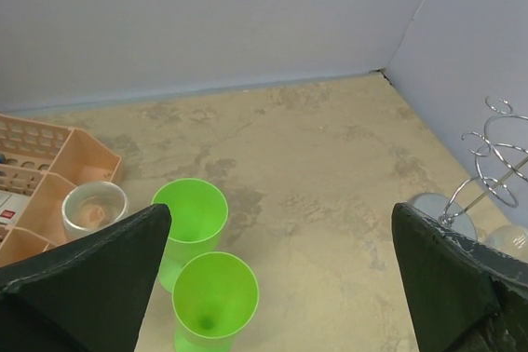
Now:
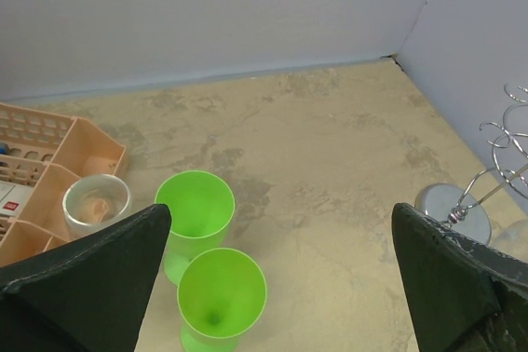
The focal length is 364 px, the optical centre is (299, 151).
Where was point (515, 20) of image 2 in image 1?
[496, 36]
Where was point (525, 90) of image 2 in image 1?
[505, 102]
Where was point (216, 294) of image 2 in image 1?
[209, 299]
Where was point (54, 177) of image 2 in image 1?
[51, 186]
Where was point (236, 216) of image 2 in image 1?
[229, 225]
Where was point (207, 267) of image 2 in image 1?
[201, 271]
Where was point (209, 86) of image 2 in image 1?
[203, 98]
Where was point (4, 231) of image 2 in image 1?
[1, 238]
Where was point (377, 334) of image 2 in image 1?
[367, 339]
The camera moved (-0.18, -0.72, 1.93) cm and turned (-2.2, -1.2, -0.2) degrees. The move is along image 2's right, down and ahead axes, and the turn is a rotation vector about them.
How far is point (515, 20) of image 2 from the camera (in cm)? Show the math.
In image 1: (496, 36)
Lens distortion: small
Without the rotation = (496, 36) rotated by (2.2, 1.2, 0.2) degrees = (509, 20)
Shift in x = 509 - 515 = -6 px, too small to triangulate
Depth by eye ≈ 73.4 cm
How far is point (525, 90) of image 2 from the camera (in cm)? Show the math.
In image 1: (505, 102)
Lens distortion: small
Without the rotation = (505, 102) rotated by (2.2, 1.2, 0.2) degrees = (517, 88)
Shift in x = 517 - 525 = -8 px, too small to triangulate
Depth by eye ≈ 74.5 cm
